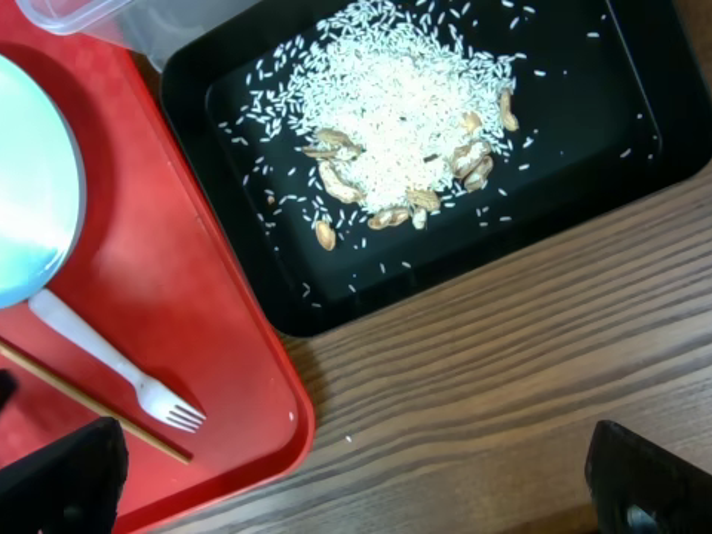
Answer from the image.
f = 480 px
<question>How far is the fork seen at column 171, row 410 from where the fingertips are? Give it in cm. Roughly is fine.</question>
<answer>30 centimeters</answer>
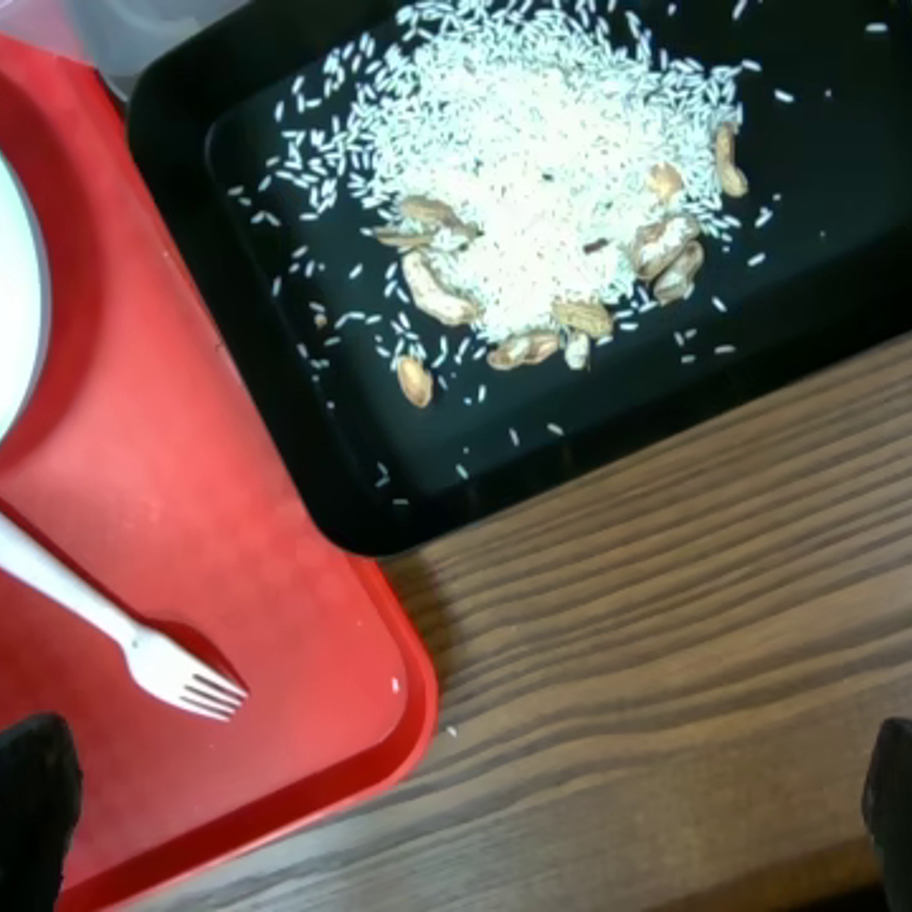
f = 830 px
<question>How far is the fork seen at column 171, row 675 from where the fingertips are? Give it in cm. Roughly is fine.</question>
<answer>29 centimeters</answer>
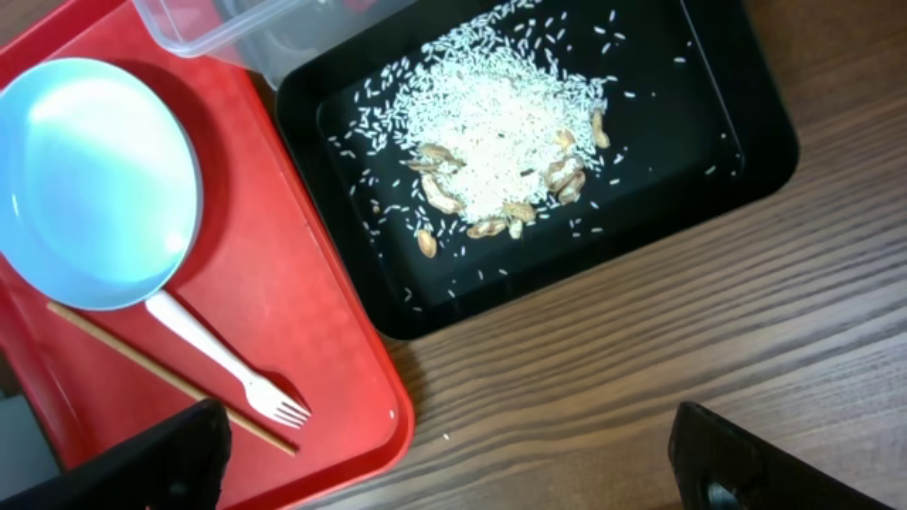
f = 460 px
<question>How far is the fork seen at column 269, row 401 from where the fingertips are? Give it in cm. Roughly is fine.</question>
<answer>30 centimeters</answer>
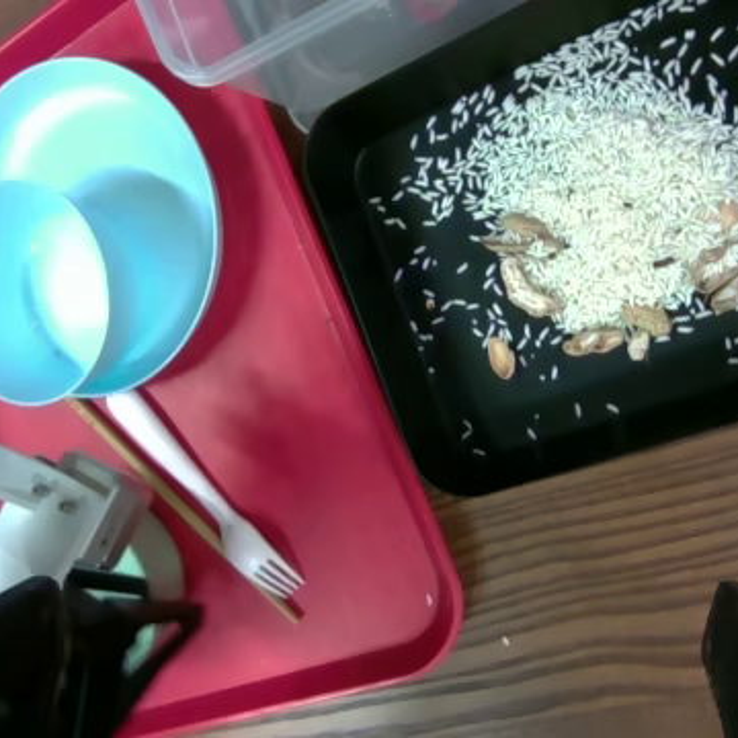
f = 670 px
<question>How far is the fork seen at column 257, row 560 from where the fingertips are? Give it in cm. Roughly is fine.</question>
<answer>29 centimeters</answer>
